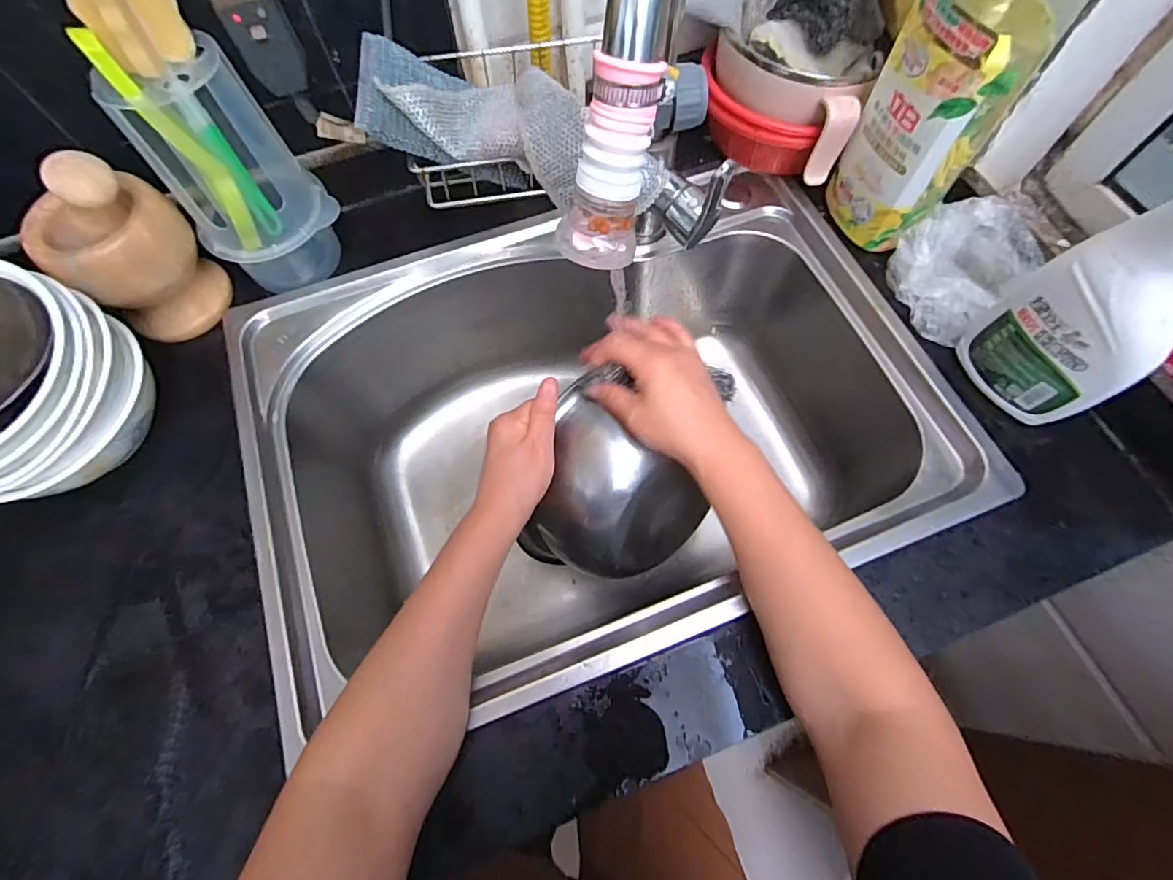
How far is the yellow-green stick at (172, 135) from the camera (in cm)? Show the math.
Opposite edges: (81, 27), (261, 245)
True size: about 21.2 cm
Size in pixels = sqrt((261 - 81)^2 + (245 - 27)^2) = 283 px
Focal length: about 530 px
Depth = focal length * true size / size in pixels = 530 * 21.2 / 283 = 39.7 cm
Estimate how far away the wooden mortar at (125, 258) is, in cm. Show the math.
Opposite edges: (39, 178), (232, 301)
True size: about 18.8 cm
Size in pixels = sqrt((232 - 39)^2 + (301 - 178)^2) = 229 px
Depth = focal length * true size / size in pixels = 530 * 18.8 / 229 = 43.5 cm
